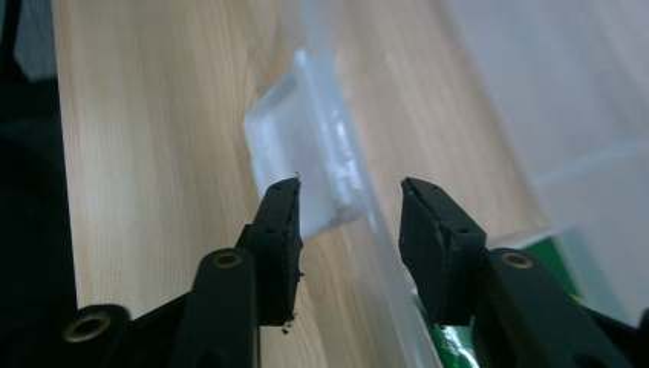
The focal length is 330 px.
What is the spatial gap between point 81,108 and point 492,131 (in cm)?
27.5

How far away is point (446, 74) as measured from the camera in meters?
0.242

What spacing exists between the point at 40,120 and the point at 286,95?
0.281 metres

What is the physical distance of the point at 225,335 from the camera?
0.051m

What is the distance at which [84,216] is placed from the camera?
0.195 meters

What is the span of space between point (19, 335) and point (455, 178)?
0.298 m

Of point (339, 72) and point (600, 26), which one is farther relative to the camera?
point (600, 26)

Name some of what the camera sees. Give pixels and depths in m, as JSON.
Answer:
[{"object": "latch", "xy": [306, 154], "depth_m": 0.135}]

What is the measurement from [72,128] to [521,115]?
0.302 metres

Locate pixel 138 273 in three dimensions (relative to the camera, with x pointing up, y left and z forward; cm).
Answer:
(-5.1, 10.6, 18.9)

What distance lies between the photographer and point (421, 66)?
0.242 metres

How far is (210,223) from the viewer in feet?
0.657

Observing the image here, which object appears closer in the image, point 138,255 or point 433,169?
point 138,255

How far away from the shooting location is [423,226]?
0.272 feet

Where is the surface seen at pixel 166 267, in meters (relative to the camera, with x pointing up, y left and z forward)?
(-0.048, 0.091, 0.191)

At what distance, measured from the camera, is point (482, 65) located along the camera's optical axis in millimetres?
247

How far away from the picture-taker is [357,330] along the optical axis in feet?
0.627

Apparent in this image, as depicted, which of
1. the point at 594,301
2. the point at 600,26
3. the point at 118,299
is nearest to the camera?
the point at 118,299
